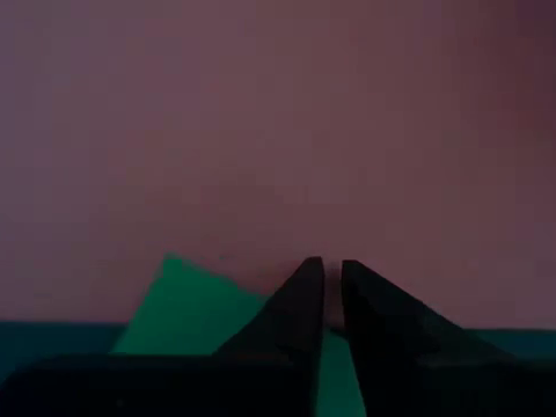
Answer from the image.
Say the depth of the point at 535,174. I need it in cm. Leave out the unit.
13.5
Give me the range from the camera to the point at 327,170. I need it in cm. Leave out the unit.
12.2
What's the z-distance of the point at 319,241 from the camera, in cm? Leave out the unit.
11.7
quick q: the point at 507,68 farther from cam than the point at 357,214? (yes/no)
Yes
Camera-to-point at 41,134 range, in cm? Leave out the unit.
11.2
